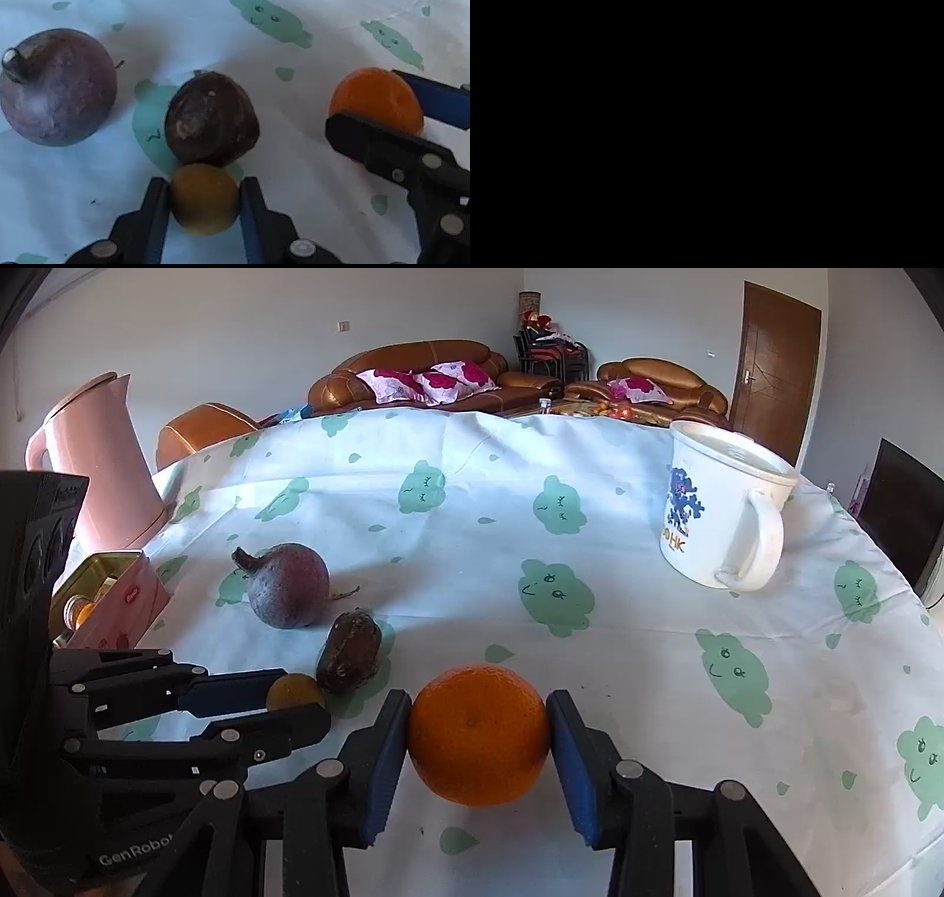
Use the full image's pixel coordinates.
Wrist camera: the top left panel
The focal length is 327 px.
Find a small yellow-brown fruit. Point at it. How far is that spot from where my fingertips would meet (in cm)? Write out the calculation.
Where the fingertips would meet: at (203, 190), depth ≈ 13.1 cm
Small yellow-brown fruit: at (203, 200), depth ≈ 10.9 cm
Forward = object depth − fingertip depth = 10.9 − 13.1 = -2.2 cm
Right of the fingertips ≈ 0.0 cm
Down from the fingertips ≈ -0.2 cm
Straight-line distance = √(forward² + right² + down²) = √((-2.2)² + 0.0² + (-0.2)²) = 2.2 cm
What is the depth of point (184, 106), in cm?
13.1
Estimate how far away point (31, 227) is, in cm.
10.9
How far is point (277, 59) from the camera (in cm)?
19.7
